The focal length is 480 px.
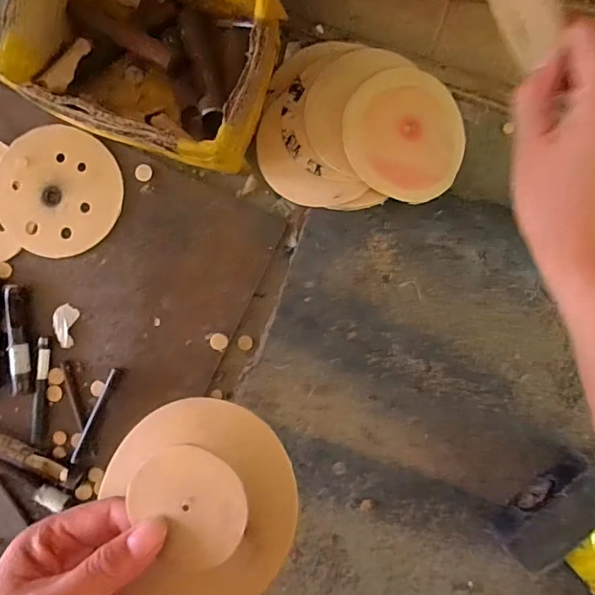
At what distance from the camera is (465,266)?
1.279 feet

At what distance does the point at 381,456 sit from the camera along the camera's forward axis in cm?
40.2

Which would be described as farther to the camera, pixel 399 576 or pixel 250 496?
pixel 399 576

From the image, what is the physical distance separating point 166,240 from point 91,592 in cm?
26.2

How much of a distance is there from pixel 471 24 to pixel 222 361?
32.8 centimetres

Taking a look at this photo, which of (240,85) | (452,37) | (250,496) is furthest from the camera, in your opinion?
(452,37)

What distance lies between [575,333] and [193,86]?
313 millimetres

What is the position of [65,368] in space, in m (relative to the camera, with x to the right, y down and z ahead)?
(-0.193, 0.059, 0.401)

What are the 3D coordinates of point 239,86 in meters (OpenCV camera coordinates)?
(-0.039, -0.143, 0.326)

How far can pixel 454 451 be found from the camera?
1.295 ft

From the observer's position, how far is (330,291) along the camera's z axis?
0.395 metres

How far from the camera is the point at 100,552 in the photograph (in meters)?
0.218

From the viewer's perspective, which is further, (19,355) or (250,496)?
(19,355)

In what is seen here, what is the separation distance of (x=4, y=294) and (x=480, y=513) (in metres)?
0.429

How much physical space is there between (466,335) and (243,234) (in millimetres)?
202

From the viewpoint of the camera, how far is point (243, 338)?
1.331ft

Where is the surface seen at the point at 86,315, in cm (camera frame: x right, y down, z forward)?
(-17.7, 1.5, 40.1)

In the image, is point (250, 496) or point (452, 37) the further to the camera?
point (452, 37)

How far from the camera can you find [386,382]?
397mm

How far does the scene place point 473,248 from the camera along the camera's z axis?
0.389 metres

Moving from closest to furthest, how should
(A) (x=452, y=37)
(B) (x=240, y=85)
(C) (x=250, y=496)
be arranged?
(C) (x=250, y=496), (B) (x=240, y=85), (A) (x=452, y=37)

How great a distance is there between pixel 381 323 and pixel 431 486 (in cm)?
14.3

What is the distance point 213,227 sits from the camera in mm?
403
